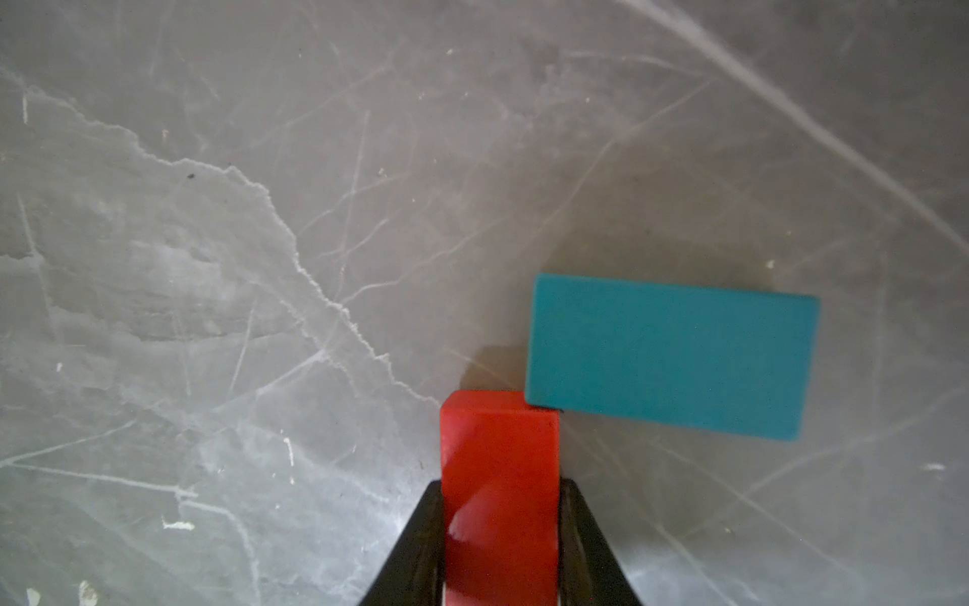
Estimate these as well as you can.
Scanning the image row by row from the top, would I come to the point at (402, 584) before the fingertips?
No.
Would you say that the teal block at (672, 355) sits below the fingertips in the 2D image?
No.
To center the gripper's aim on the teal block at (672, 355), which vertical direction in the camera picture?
Up.
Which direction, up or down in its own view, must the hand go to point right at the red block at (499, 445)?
Up.
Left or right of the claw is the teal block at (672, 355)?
Right.
